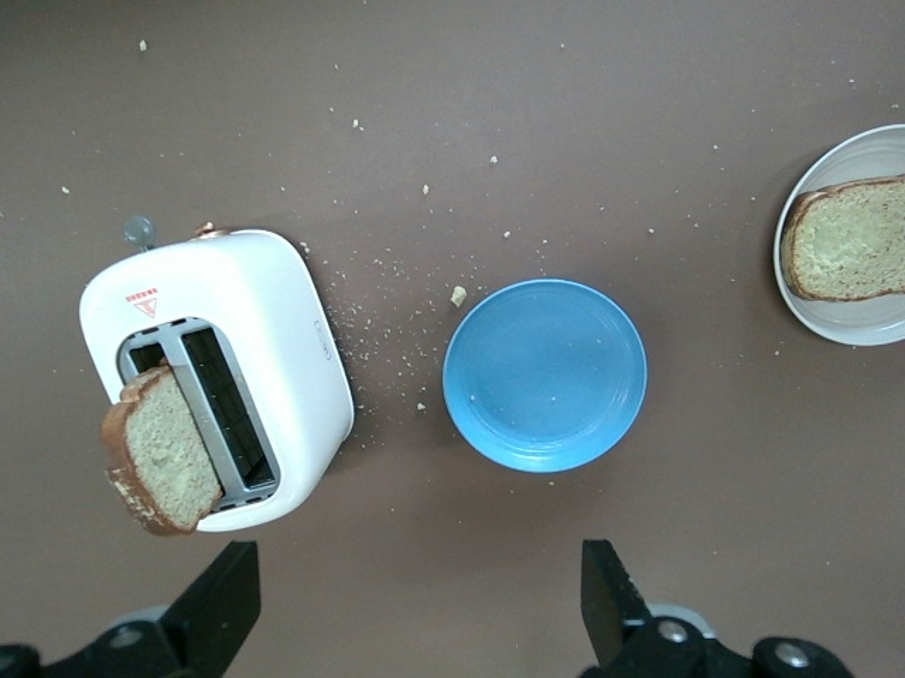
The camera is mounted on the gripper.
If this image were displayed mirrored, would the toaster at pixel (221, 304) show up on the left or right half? right
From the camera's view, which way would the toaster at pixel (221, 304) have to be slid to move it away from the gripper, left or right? left
